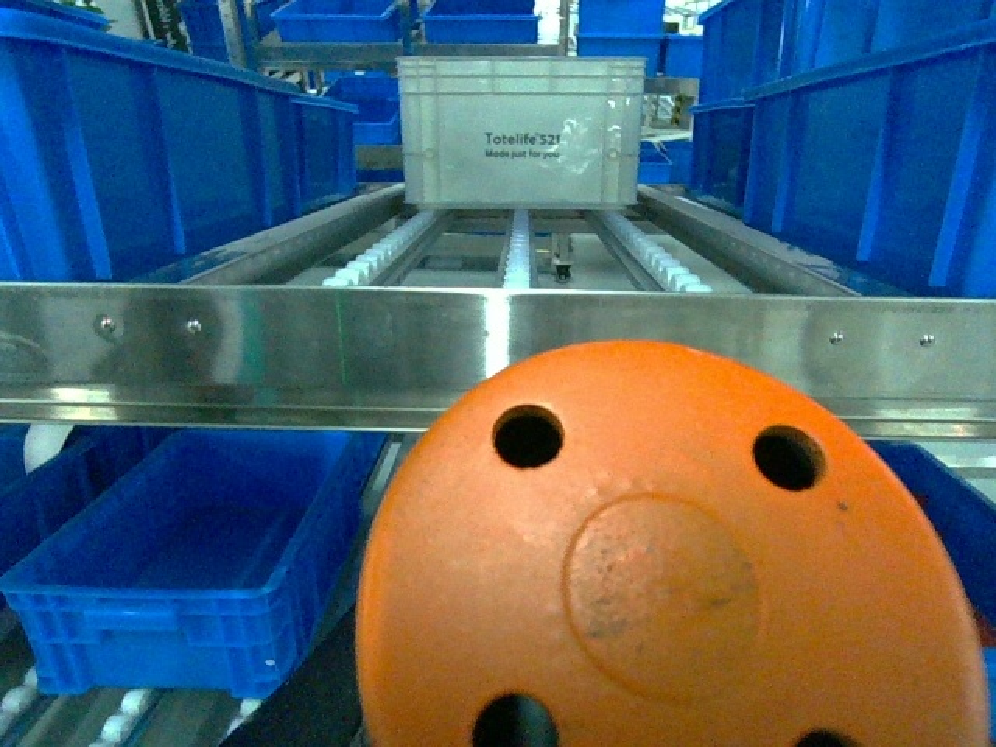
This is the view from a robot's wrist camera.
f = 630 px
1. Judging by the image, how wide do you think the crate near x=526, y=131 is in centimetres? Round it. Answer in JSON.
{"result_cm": 22}
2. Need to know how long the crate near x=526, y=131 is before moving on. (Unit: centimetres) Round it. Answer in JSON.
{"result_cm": 37}
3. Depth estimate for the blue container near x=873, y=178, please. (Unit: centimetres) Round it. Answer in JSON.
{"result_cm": 48}
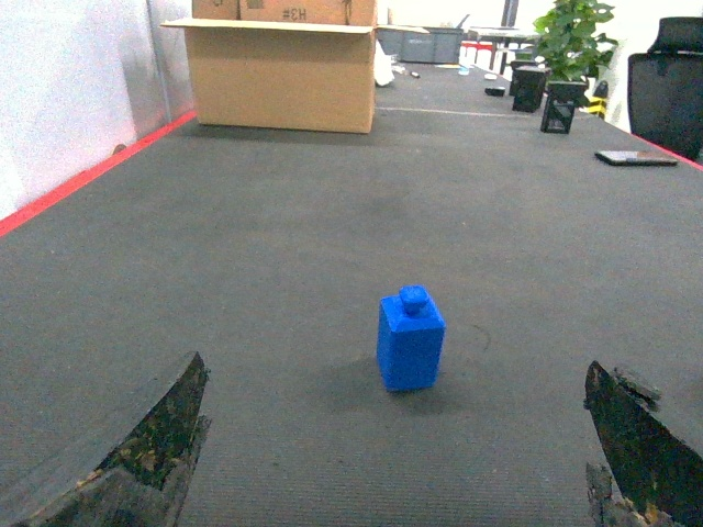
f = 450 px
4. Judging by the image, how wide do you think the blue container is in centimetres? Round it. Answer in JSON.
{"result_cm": 6}
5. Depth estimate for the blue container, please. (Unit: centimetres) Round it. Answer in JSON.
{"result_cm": 36}
